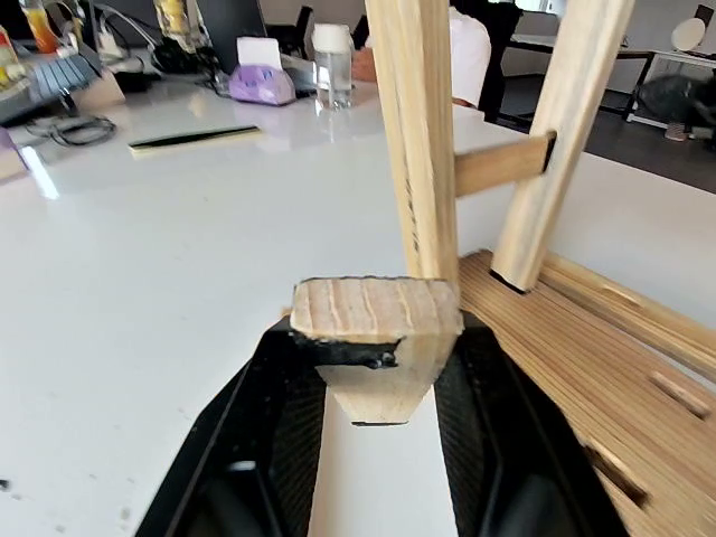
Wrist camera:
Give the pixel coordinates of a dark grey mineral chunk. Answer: No dark grey mineral chunk in view
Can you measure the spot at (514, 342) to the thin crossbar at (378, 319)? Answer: 21 cm
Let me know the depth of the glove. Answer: Not in this picture
